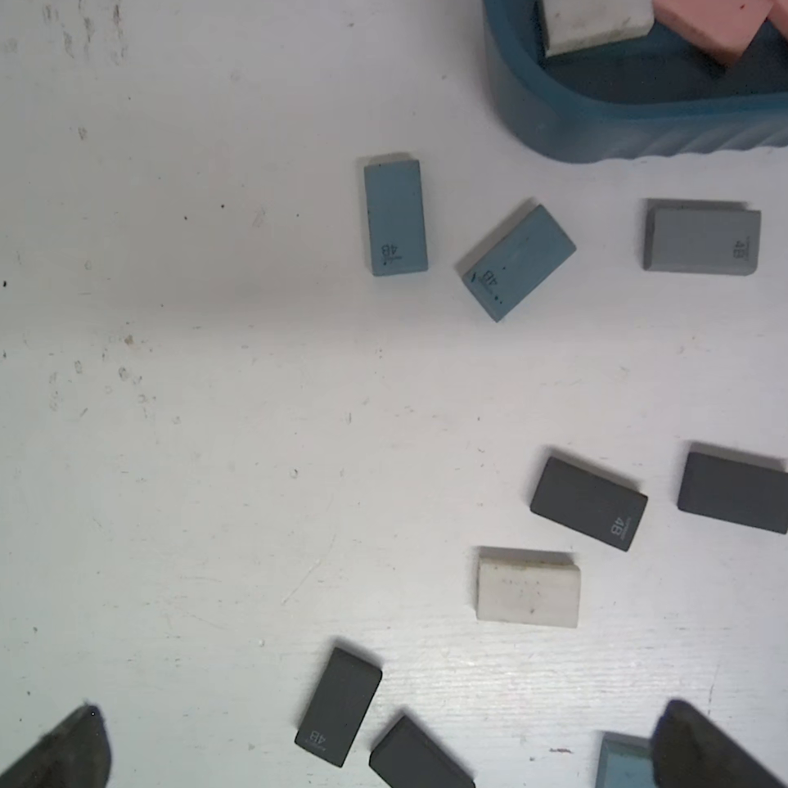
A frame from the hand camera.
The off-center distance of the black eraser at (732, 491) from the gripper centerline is 15.1cm to the right.
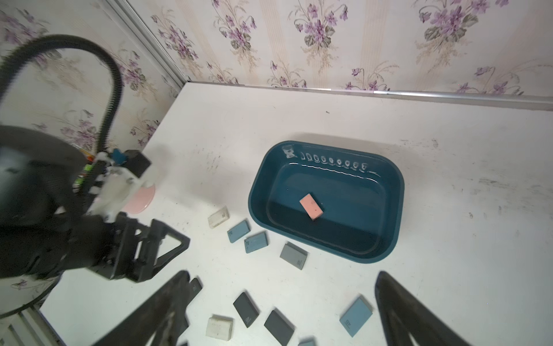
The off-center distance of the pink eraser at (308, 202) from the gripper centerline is 5.6cm to the right.
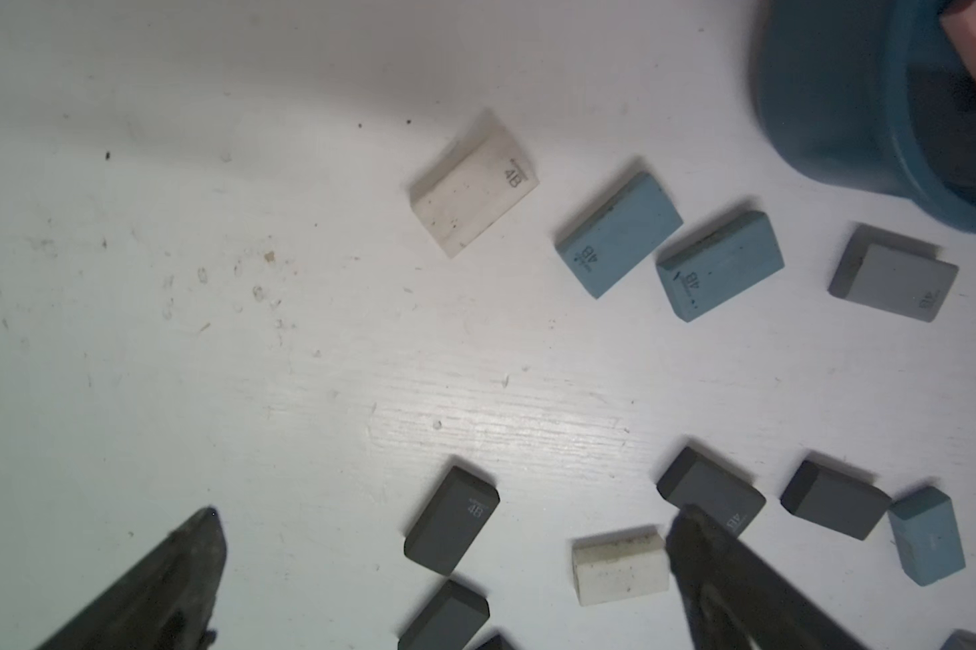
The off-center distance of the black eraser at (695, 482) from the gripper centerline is 11.2cm to the right.
